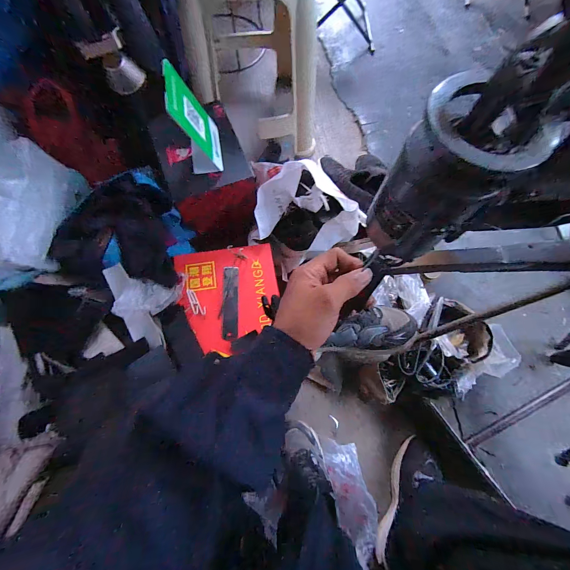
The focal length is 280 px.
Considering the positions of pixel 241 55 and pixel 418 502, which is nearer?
pixel 418 502

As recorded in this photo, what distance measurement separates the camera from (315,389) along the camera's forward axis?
0.675 metres

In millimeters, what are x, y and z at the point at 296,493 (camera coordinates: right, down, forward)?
(22, 401, 540)

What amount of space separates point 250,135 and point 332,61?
0.430 m

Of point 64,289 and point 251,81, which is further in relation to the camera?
point 251,81

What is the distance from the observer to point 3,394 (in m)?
0.503

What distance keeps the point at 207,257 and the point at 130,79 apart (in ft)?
1.252

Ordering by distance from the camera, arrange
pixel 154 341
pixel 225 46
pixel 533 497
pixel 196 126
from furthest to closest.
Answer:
pixel 225 46 > pixel 533 497 > pixel 154 341 > pixel 196 126

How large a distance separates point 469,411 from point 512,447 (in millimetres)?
143

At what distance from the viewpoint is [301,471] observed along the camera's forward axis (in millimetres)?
559

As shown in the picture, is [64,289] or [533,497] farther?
[533,497]

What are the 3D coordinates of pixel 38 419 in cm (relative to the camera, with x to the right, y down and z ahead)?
(-46.5, 25.4, 53.1)

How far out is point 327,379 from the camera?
2.229 feet

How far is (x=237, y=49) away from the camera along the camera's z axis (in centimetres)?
86.7

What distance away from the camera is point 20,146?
0.523m

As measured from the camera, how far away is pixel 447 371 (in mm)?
636

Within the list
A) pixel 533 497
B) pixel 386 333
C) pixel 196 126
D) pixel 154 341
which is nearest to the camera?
pixel 386 333

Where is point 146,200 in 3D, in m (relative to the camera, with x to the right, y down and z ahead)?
(-0.280, -0.170, 0.567)

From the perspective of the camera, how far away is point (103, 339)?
568 mm

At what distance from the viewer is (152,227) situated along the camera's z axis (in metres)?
0.579

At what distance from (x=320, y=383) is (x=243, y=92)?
0.932 metres

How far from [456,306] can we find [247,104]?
2.918 ft

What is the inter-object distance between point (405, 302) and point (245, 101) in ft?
2.703
